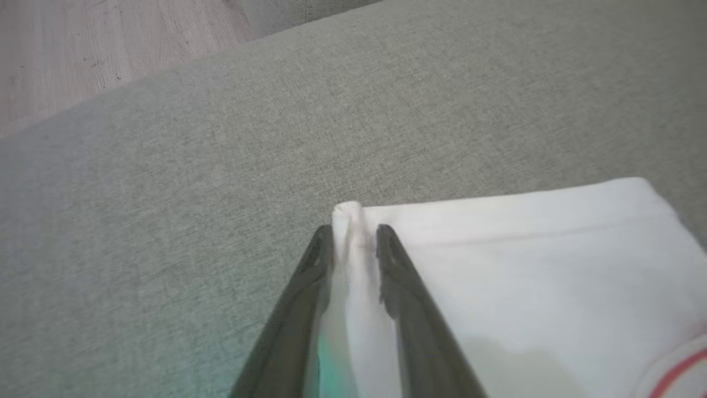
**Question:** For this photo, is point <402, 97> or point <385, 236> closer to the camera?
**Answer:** point <385, 236>

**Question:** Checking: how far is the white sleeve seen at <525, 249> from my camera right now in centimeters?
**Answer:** around 10.4 centimeters

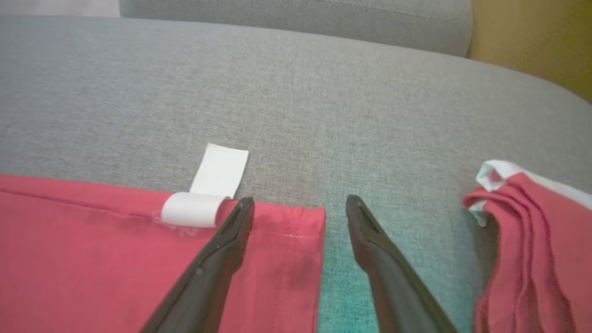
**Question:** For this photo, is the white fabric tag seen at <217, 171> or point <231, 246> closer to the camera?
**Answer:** point <231, 246>

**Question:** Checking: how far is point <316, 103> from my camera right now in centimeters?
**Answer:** around 16.5 centimeters

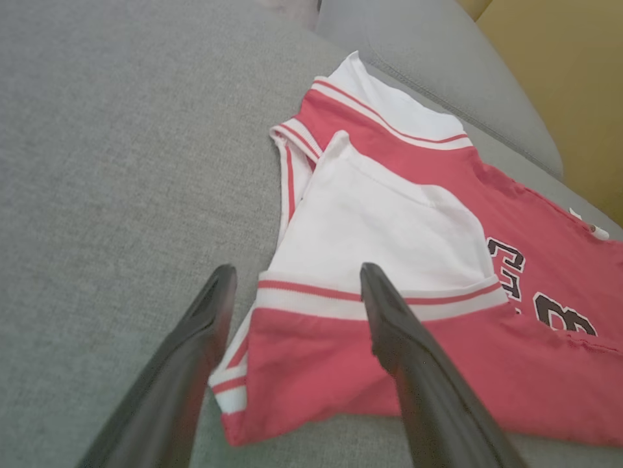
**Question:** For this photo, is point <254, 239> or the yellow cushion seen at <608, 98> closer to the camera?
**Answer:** point <254, 239>

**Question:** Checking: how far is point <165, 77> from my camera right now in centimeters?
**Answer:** around 19.2 centimeters

